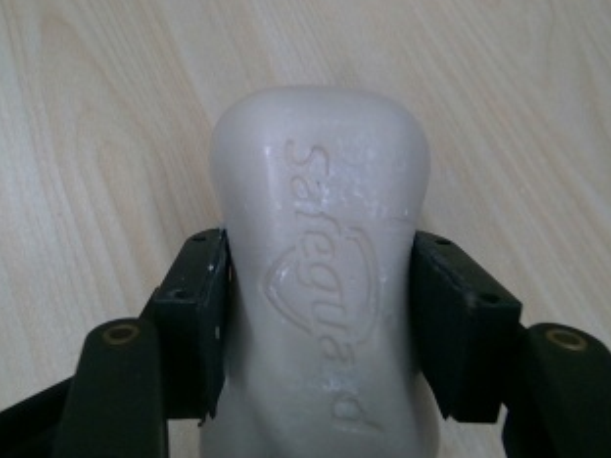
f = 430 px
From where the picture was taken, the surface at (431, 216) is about 6.2 inches away.
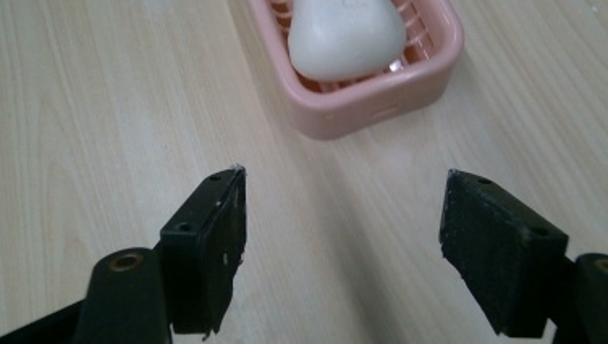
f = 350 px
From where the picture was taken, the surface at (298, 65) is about 6.0 inches away.
